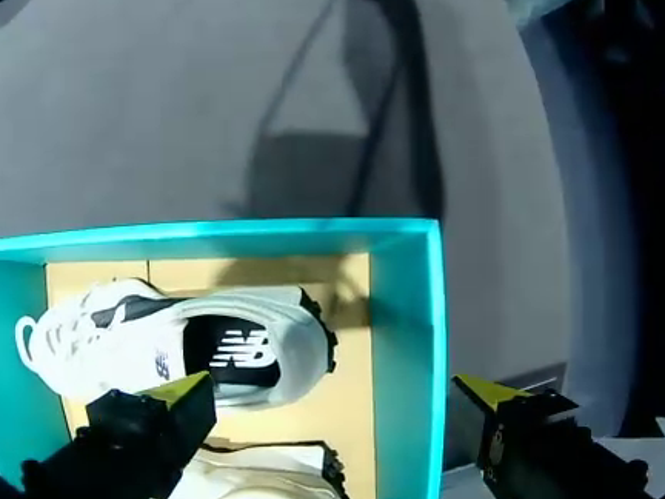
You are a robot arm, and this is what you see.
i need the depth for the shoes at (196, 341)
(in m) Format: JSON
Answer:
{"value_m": 0.232}
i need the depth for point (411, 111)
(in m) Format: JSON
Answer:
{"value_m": 0.329}
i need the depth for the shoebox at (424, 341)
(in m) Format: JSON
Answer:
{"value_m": 0.179}
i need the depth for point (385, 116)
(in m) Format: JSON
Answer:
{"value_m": 0.324}
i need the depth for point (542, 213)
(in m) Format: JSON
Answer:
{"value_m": 0.345}
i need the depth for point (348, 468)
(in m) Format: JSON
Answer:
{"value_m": 0.280}
